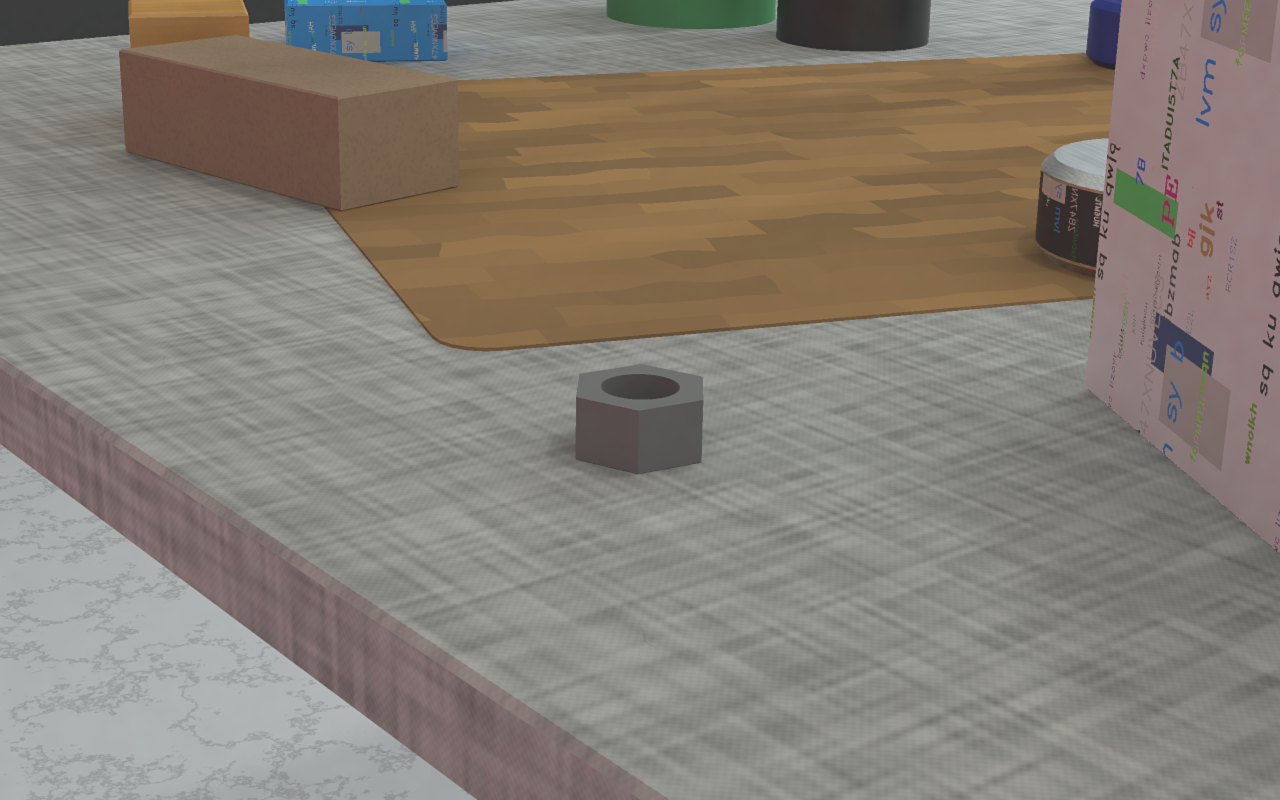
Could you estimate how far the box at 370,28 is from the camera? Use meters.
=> About 1.054 meters.
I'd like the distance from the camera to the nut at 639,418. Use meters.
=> It's about 0.496 meters away.
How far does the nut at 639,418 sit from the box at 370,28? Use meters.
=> Roughly 0.609 meters.
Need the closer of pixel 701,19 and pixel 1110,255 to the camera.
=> Closer: pixel 1110,255
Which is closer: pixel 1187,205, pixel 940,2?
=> Pixel 1187,205 is nearer the lens.
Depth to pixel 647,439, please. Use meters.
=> Looks like 0.499 meters.
